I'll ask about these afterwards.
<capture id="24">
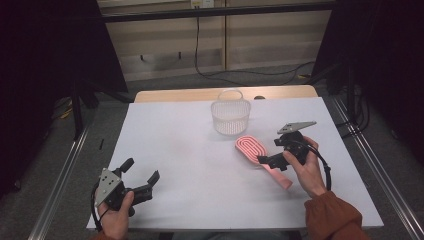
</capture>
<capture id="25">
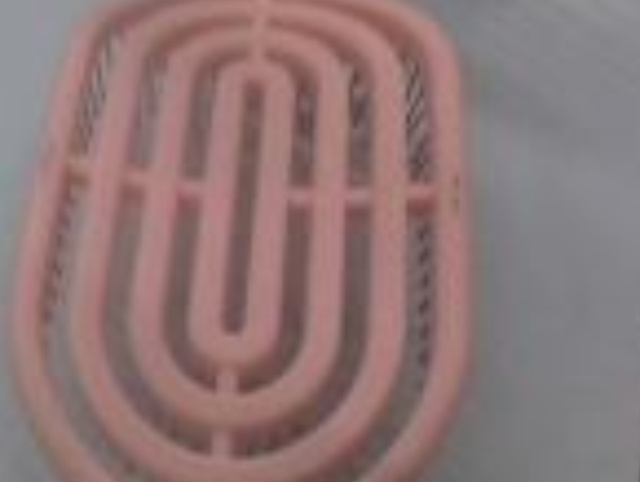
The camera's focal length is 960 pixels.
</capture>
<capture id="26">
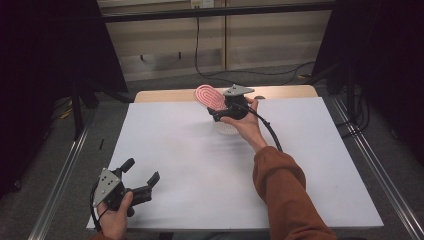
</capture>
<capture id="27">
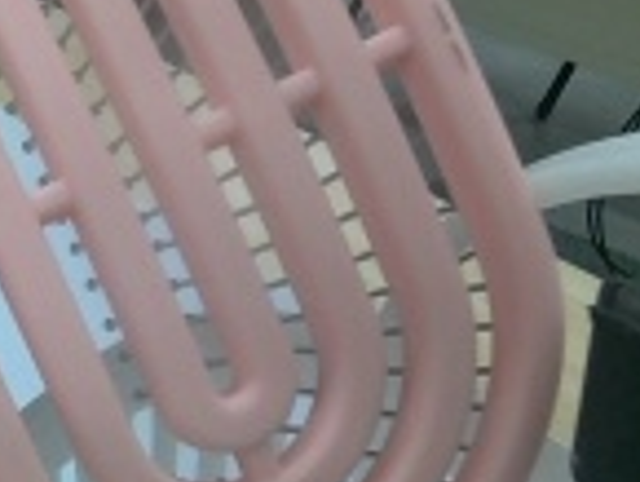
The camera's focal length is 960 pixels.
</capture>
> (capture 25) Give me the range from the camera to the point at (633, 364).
7.3 inches.
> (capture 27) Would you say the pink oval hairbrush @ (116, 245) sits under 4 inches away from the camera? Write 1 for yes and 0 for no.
1
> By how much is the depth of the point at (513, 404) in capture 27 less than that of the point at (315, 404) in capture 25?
2.6 inches.
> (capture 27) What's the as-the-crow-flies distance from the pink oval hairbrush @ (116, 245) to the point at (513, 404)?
1.5 inches.
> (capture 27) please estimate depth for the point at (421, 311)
3.3 inches.
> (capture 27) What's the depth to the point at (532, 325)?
3.4 inches.
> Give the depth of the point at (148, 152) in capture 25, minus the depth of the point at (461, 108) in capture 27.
3.2 inches.
